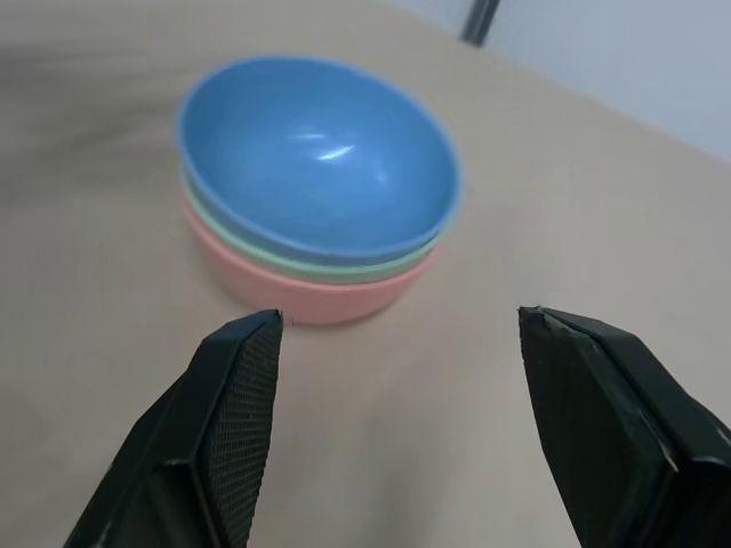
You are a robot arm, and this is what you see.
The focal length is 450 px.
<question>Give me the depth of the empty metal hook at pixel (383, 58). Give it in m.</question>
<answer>no empty metal hook visible</answer>
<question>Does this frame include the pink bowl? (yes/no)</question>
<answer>yes</answer>
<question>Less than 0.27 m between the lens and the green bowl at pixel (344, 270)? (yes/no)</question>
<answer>yes</answer>
